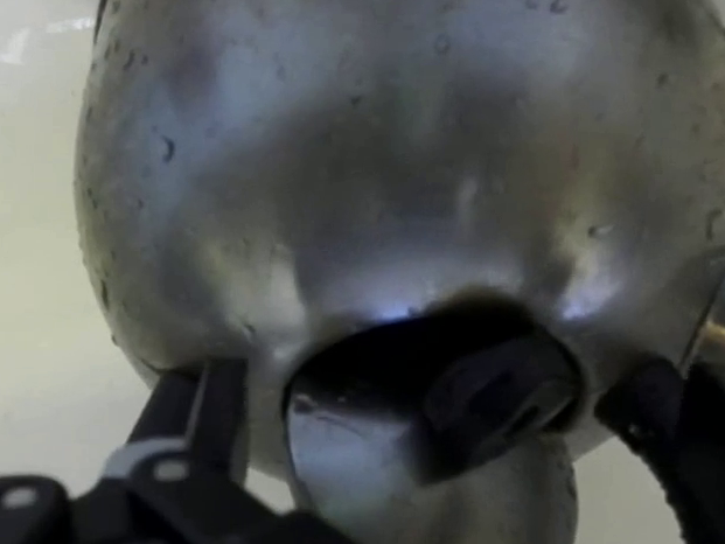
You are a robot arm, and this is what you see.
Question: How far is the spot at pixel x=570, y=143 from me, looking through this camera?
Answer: roughly 14.9 centimetres

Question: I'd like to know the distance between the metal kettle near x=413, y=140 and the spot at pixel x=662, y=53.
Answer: roughly 4.8 centimetres

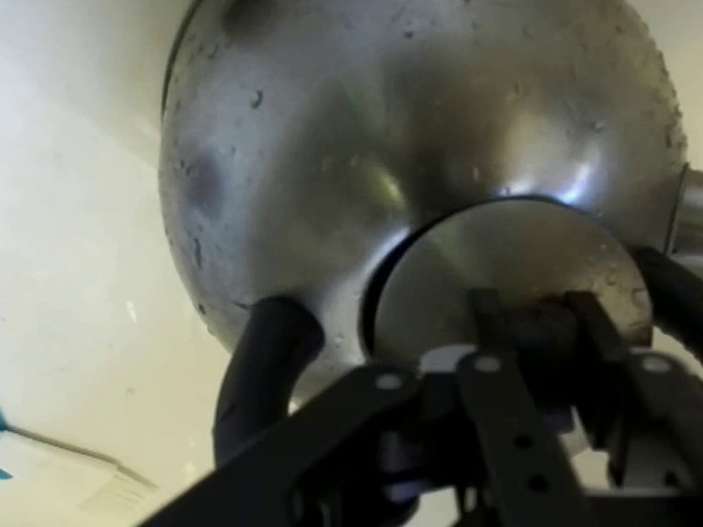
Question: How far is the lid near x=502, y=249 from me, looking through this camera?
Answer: roughly 15.1 centimetres

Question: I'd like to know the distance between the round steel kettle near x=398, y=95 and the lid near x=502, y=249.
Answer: roughly 4.2 centimetres

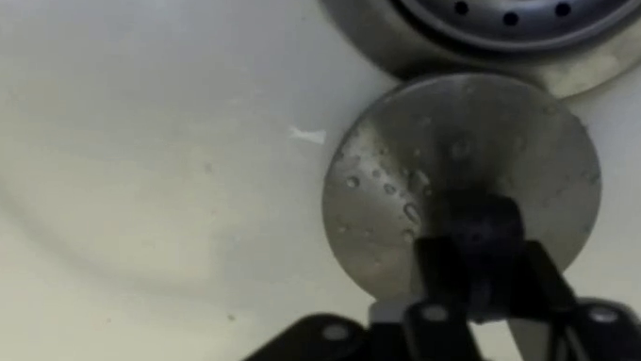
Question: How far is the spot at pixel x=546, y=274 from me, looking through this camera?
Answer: roughly 14.4 centimetres

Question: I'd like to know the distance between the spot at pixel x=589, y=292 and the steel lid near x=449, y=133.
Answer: roughly 8.3 centimetres

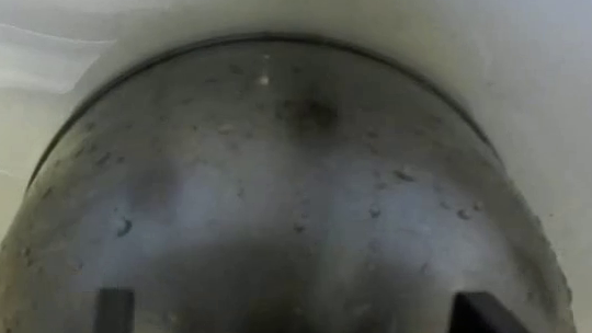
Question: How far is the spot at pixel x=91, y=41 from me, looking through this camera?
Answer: roughly 27.4 centimetres

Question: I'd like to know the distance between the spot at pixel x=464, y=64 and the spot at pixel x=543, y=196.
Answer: roughly 6.0 centimetres

